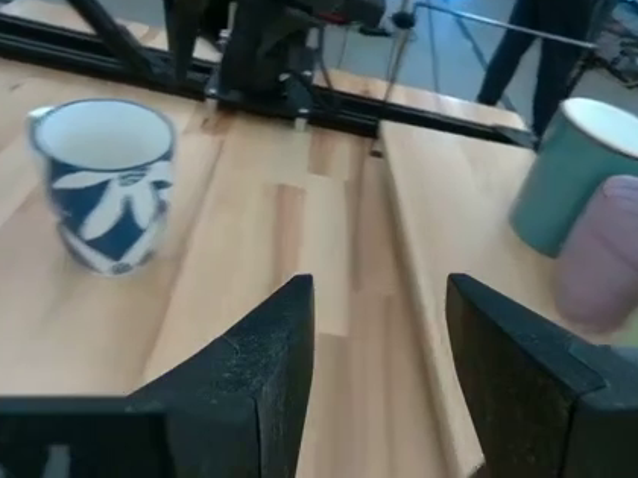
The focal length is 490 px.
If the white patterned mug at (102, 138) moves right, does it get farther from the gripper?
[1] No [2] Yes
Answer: 1
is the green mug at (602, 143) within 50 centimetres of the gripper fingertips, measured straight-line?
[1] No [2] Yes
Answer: 2
